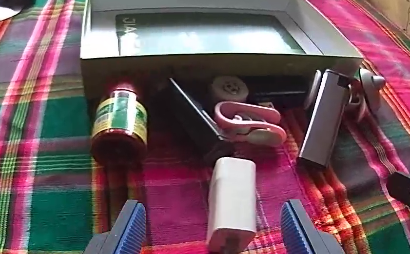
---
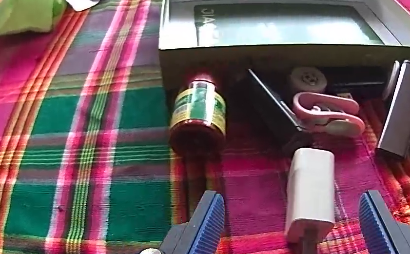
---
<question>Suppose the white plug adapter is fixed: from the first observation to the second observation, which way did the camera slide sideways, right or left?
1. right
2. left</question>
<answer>2</answer>
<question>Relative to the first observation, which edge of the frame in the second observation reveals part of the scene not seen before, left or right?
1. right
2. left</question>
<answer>2</answer>
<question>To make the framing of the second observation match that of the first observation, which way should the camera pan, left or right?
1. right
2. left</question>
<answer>1</answer>
